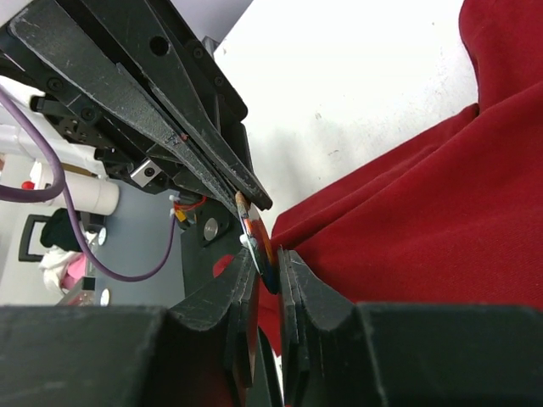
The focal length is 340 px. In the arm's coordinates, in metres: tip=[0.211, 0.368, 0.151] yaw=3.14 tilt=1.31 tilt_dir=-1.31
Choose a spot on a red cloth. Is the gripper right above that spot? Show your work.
Red cloth: pixel (436, 222)
Spot straight below the gripper: (392, 271)
Error right in the picture: about 0.034 m
Error up in the picture: about 0.030 m
Picture right, in the arm's axes = (cos(yaw), sin(yaw)) = (cos(3.14), sin(3.14)) = (-1.000, 0.002)
Picture up, in the arm's axes = (-sin(yaw), cos(yaw)) = (-0.002, -1.000)
Move = error right * picture right + error up * picture up = 0.034 * (-1.000, 0.002) + 0.030 * (-0.002, -1.000) = (-0.034, -0.030) m
Goal = tip + move = (0.211, 0.368) + (-0.034, -0.030) = (0.177, 0.338) m
Length of the move = sqrt((-0.034)^2 + (-0.030)^2) = 0.045 m
Lined up (within 0.02 m)? 0.045 >= 0.02, so no
